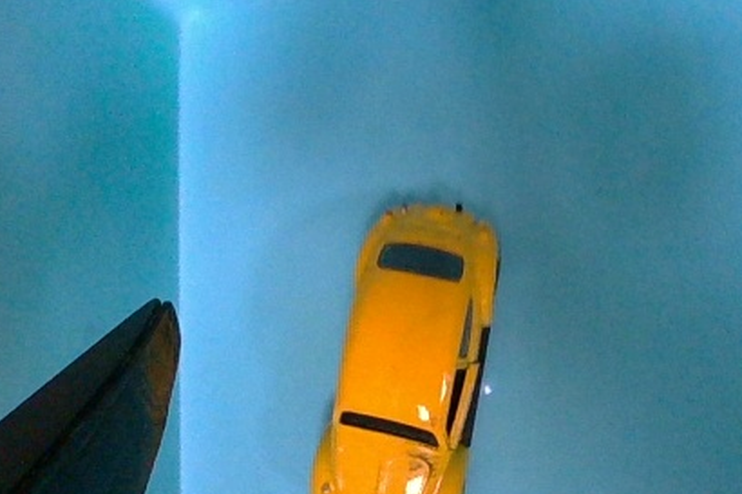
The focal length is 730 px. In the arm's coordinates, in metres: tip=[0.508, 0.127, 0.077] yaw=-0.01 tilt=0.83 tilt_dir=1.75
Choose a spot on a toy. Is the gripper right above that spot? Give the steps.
Toy: pixel (409, 395)
Where the gripper would land: (495, 340)
Gap right in the picture ~ -0.023 m
Gap up in the picture ~ -0.015 m
Picture right, in the arm's axes = (cos(yaw), sin(yaw)) = (cos(-0.01), sin(-0.01)) = (1.000, -0.010)
Picture up, in the arm's axes = (-sin(yaw), cos(yaw)) = (0.010, 1.000)
Move = gap right * picture right + gap up * picture up = -0.023 * (1.000, -0.010) + (-0.015) * (0.010, 1.000) = (-0.023, -0.015) m
Goal = tip + move = (0.508, 0.127) + (-0.023, -0.015) = (0.485, 0.112) m
Distance to move = sqrt((-0.023)**2 + (-0.015)**2) = 0.027 m
Lined up (within 0.02 m)? 0.027 >= 0.02, so no
